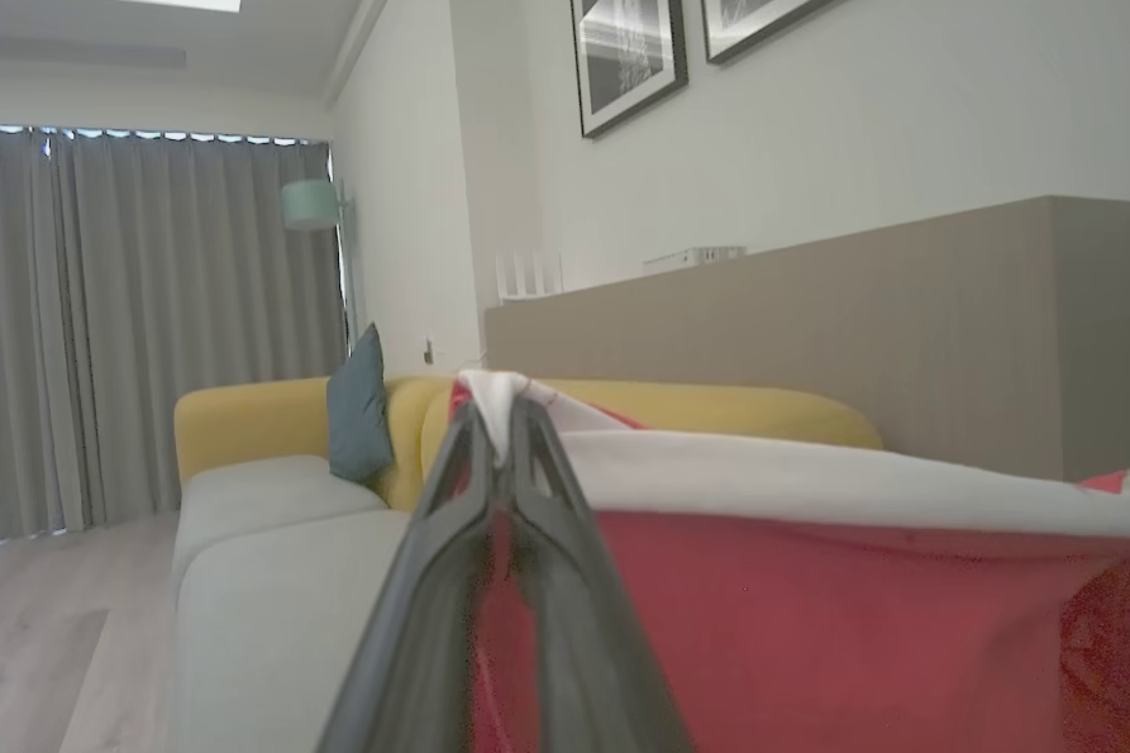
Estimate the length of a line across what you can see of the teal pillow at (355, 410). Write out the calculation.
True size ≈ 41.5 cm
Edges: (349, 356), (363, 480)
Apparent size = sqrt((363 - 349)^2 + (480 - 356)^2) = 125 px
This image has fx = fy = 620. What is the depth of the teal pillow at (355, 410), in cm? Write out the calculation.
Distance = focal length * true size / apparent size = 620 * 41.5 / 125 = 205.8 cm
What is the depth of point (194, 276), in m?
3.465
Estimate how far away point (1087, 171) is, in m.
0.822
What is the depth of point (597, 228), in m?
1.868
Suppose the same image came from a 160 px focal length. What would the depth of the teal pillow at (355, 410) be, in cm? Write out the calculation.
Distance = focal length * true size / apparent size = 160 * 41.5 / 125 = 53.1 cm
